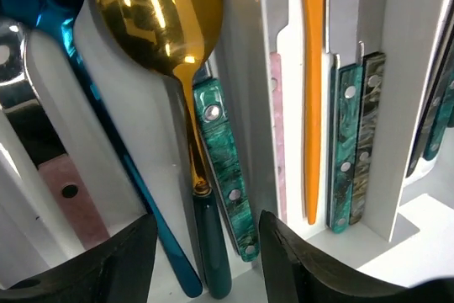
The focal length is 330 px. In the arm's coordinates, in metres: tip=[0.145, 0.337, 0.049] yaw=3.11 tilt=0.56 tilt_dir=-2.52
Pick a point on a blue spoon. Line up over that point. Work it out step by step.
Blue spoon: pixel (44, 0)
Spot straight below the gripper: (203, 213)
Offset right in the picture ~ -0.044 m
Offset up in the picture ~ 0.089 m
Picture right, in the arm's axes = (cos(yaw), sin(yaw)) = (cos(3.11), sin(3.11)) = (-1.000, 0.032)
Picture up, in the arm's axes = (-sin(yaw), cos(yaw)) = (-0.032, -1.000)
Move = offset right * picture right + offset up * picture up = -0.044 * (-1.000, 0.032) + 0.089 * (-0.032, -1.000) = (0.041, -0.090) m
Target = tip + move = (0.145, 0.337) + (0.041, -0.090) = (0.186, 0.247) m
Distance to move = sqrt(0.041**2 + (-0.090)**2) = 0.099 m
Lined up already (within 0.02 m)? 0.099 >= 0.02, so no
